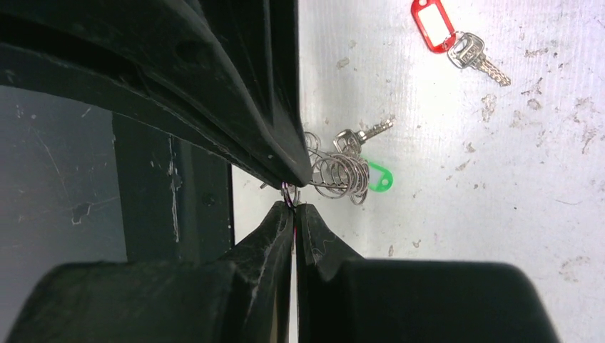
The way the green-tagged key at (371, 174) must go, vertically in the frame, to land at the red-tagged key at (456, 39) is up.
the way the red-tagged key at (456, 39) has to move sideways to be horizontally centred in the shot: left.
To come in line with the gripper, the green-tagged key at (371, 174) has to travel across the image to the left.
